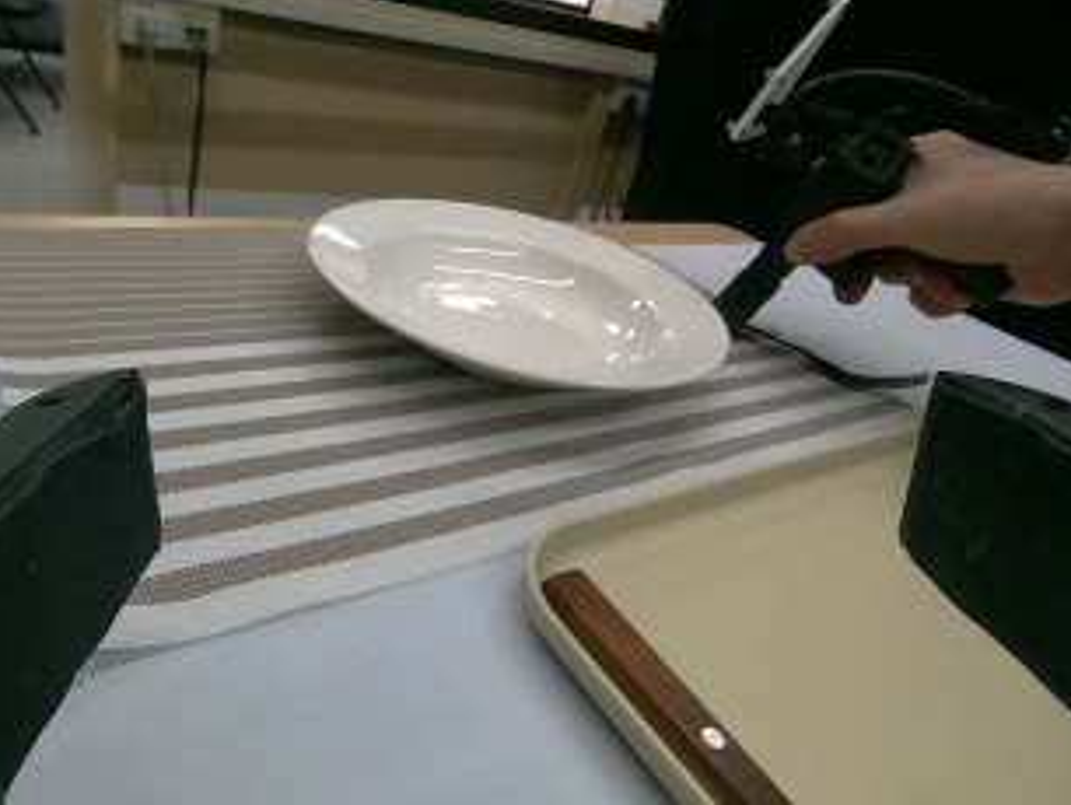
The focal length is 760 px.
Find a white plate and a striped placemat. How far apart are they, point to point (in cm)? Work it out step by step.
White plate: at (526, 299), depth ≈ 43.2 cm
Striped placemat: at (362, 467), depth ≈ 27.5 cm
Offset across the image ≈ 10.9 cm
Depth offset = 43.2 - 27.5 = 15.7 cm
Straight-line distance = sqrt(offset across the image^2 + depth offset^2) = sqrt(10.9^2 + 15.7^2) = 19.1 cm
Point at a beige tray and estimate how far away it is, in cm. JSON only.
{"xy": [866, 694], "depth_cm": 22.8}
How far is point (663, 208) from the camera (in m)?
1.70
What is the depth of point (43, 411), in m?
0.08
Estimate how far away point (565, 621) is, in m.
0.22
